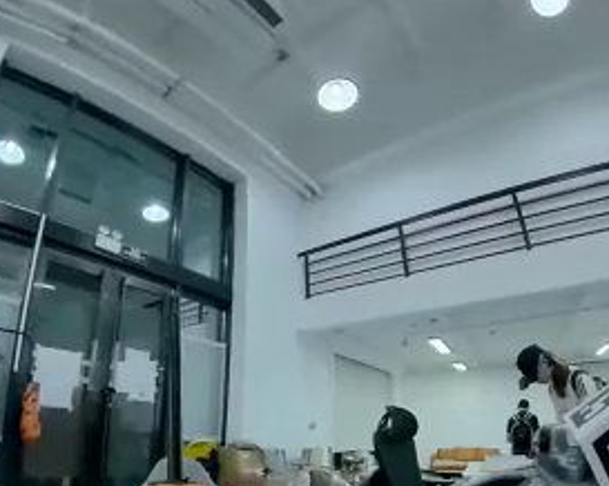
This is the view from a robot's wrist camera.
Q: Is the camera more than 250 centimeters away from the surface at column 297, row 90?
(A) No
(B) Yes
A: B
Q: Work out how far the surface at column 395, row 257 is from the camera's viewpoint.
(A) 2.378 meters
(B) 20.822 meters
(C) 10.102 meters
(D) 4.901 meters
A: D
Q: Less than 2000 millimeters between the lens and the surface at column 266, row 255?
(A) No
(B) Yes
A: A
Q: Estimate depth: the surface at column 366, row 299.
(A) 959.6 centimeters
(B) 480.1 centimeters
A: B
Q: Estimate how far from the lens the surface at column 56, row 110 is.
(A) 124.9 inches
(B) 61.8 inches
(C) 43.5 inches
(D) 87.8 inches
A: A
